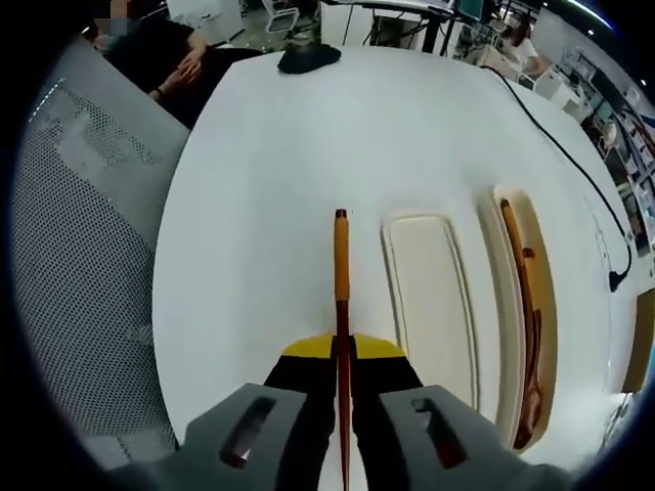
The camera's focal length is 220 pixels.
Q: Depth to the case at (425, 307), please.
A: 0.126 meters
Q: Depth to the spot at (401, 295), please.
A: 0.129 meters
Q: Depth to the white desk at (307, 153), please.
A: 0.173 meters
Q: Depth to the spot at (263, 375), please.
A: 0.110 meters
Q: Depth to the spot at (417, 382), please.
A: 0.065 meters
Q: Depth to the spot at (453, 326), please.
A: 0.120 meters
